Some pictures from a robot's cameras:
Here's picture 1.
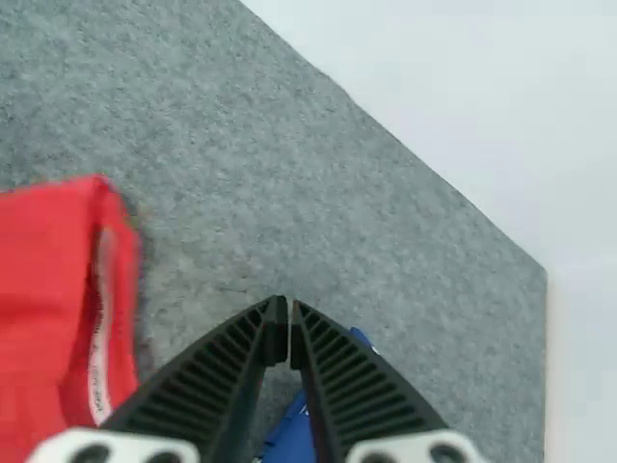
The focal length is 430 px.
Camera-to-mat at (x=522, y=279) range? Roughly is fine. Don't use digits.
Fifty-six centimetres.
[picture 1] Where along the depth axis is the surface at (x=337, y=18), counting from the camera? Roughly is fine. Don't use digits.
Forty-one centimetres.
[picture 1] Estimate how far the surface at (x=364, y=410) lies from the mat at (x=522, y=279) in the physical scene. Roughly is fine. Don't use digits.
Fifty-three centimetres.
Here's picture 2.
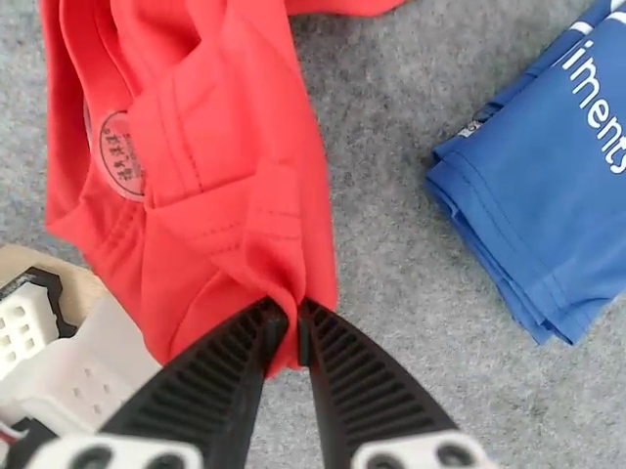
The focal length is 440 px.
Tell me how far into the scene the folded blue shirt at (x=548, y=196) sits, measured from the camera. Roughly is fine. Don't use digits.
Twenty-two centimetres.
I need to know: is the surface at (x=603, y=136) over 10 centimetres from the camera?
Yes.
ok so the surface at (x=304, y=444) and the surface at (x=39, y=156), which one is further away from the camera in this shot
The surface at (x=304, y=444).
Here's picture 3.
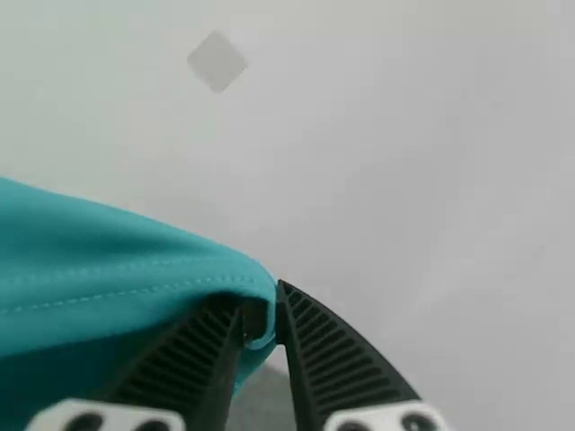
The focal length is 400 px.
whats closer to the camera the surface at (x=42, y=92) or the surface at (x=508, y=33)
The surface at (x=42, y=92).
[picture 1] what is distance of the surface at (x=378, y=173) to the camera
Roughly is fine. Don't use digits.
Forty-six centimetres.
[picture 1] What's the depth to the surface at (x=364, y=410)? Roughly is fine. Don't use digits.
Nine centimetres.
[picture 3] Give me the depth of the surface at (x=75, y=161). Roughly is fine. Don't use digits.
Fifty-three centimetres.
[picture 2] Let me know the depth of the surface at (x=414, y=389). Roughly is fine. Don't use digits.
Nine centimetres.
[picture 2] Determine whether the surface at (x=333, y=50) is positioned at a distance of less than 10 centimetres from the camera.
No.
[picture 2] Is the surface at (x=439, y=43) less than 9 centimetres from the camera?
No.
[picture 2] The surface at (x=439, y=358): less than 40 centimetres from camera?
Yes.
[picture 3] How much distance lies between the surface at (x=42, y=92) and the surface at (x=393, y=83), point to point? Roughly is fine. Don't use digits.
Forty-five centimetres.
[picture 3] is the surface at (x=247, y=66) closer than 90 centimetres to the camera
Yes.
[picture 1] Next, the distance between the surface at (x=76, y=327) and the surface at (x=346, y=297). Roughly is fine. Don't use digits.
Twenty-one centimetres.
